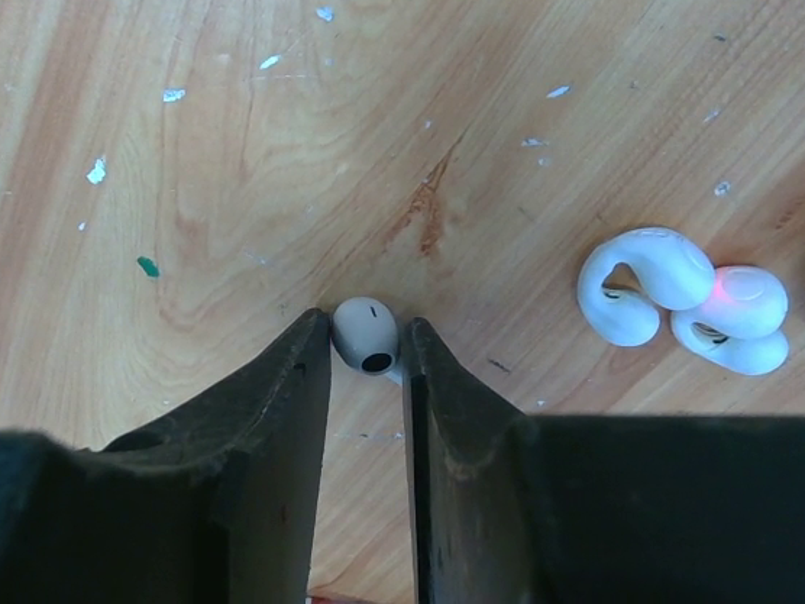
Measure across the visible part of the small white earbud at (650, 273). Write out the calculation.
True span ~ 2.7 cm
Edge pixels: (586, 319), (692, 244)
Apparent span = sqrt((692 - 586)**2 + (319 - 244)**2) = 130 px
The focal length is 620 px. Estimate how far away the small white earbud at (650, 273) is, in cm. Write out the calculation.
Depth = focal length * true span / apparent span = 620 * 2.7 / 130 = 12.9 cm
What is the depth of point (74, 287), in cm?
15.1
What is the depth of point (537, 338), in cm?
15.0
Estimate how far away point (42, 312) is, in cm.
15.6
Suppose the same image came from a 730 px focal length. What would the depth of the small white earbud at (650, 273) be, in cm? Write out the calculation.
Depth = focal length * true span / apparent span = 730 * 2.7 / 130 = 15.2 cm
